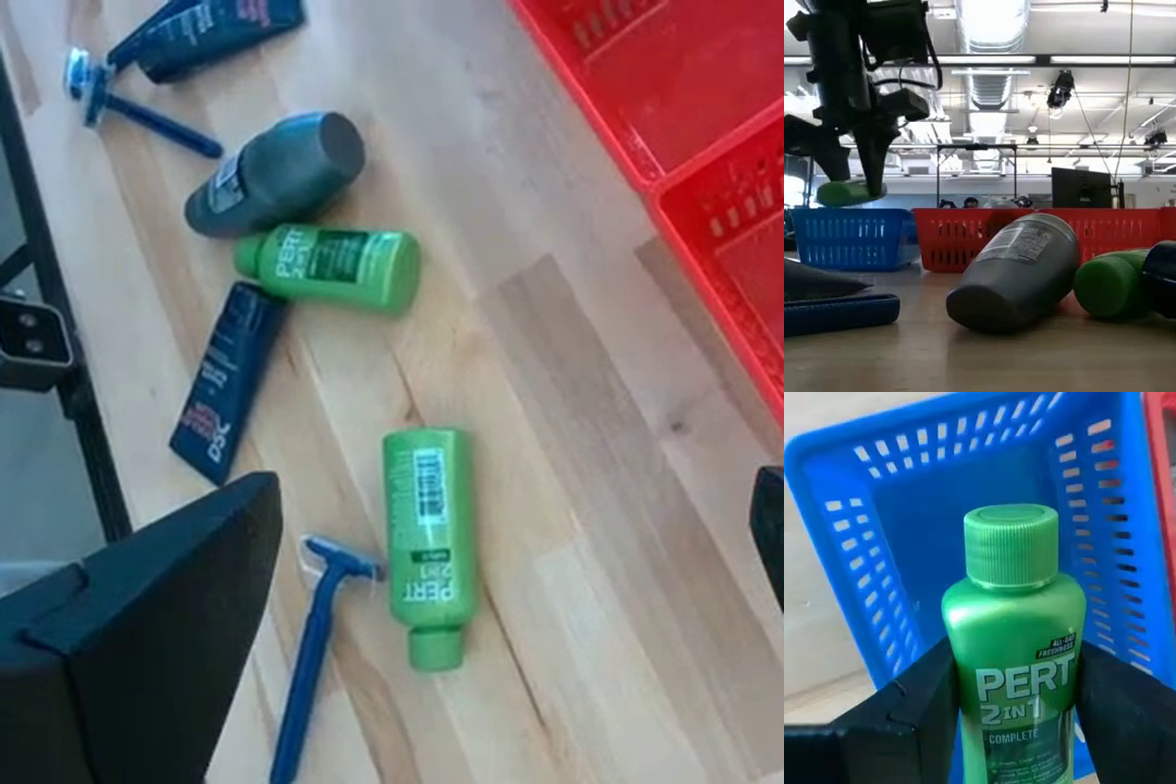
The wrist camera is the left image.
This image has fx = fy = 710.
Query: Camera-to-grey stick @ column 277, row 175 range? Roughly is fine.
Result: 335 mm
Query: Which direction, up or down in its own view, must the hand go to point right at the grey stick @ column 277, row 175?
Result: up
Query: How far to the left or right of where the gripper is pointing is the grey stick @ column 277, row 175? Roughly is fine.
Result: 100 mm to the left
